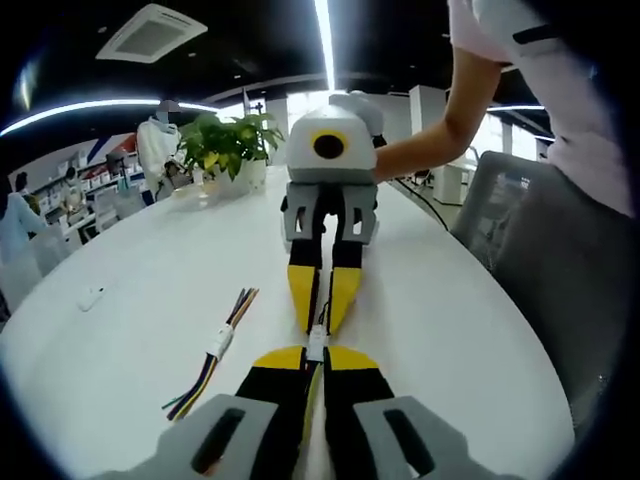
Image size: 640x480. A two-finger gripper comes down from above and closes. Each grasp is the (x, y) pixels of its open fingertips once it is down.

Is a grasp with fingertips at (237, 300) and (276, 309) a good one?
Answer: No

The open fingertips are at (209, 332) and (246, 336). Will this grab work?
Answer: Yes

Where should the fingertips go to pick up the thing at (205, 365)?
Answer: [[212, 333], [242, 338]]

